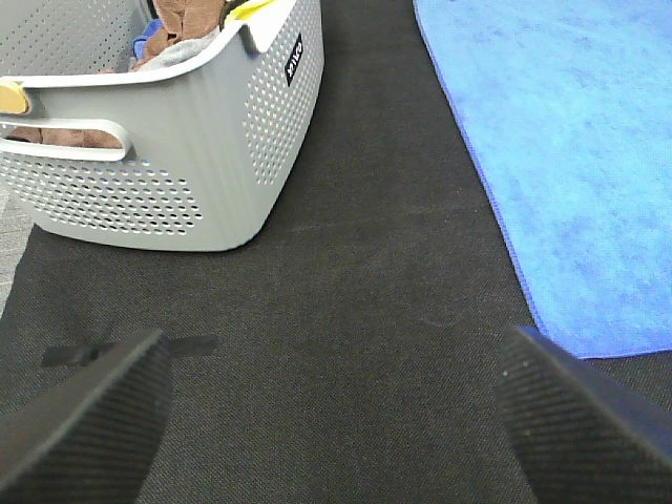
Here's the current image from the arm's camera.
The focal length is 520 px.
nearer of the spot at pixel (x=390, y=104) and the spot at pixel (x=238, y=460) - the spot at pixel (x=238, y=460)
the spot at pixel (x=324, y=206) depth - 48.8 cm
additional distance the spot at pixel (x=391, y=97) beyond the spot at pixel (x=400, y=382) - 21.8 cm
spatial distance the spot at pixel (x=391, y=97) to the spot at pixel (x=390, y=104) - 1.3 cm
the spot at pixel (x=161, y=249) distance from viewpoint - 46.1 cm
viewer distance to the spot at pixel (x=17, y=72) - 47.9 cm
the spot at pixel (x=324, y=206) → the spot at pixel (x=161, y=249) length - 15.2 cm
